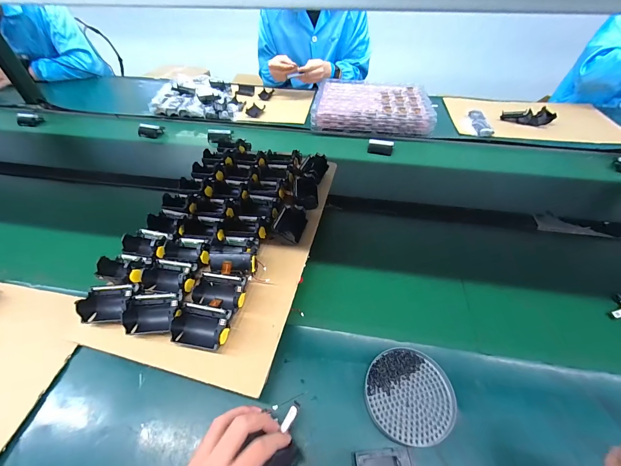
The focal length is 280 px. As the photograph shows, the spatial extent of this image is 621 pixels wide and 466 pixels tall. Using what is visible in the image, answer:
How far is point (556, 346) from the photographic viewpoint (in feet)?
1.691

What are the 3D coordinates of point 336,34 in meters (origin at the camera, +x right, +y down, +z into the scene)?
(0.103, -0.772, 1.105)

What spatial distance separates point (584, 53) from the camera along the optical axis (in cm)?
104.0

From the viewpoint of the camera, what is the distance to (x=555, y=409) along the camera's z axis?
374mm

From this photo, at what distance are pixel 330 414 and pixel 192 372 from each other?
19.0 cm

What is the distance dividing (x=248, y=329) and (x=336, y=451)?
188 millimetres

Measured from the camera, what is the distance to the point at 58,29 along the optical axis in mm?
1057

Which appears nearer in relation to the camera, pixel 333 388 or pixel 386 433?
pixel 386 433

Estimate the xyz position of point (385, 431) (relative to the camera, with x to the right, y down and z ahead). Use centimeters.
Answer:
(9.4, 24.7, 35.4)

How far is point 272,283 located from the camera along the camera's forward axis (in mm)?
455

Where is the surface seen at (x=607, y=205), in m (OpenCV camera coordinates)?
(0.967, -0.089, 0.924)

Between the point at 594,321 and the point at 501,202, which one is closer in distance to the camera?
the point at 594,321

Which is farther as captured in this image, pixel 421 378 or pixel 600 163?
pixel 600 163

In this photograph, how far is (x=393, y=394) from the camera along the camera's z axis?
1.253 ft

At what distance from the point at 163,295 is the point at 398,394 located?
353mm

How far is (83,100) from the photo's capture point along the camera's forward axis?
1191mm

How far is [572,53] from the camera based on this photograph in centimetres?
112.7

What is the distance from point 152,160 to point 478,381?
145.2 cm

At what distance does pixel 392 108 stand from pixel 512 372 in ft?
2.483

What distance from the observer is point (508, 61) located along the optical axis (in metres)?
1.430

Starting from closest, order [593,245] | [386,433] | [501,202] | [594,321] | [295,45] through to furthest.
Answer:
[386,433] → [594,321] → [593,245] → [501,202] → [295,45]

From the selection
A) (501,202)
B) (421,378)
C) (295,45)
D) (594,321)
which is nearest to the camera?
(421,378)

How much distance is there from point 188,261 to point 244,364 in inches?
7.19
